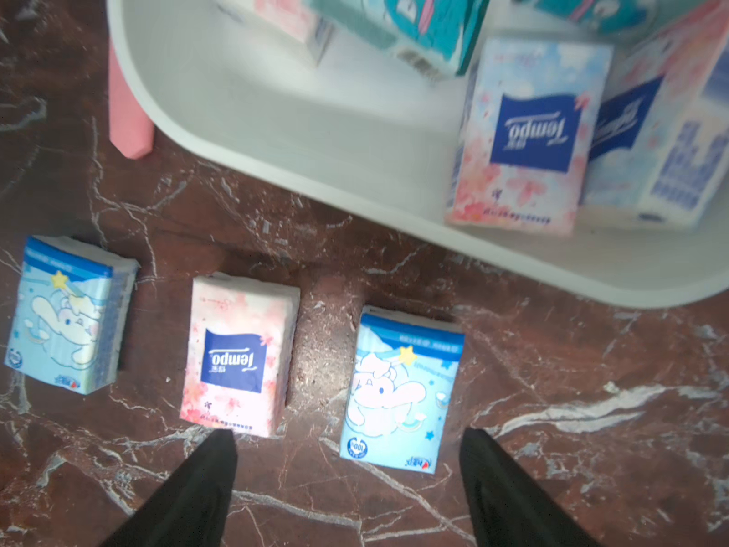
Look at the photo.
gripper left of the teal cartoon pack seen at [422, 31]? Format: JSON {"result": true}
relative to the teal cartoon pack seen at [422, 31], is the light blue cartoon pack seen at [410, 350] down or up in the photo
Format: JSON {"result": "down"}
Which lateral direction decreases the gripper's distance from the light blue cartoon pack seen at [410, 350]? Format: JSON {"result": "right"}
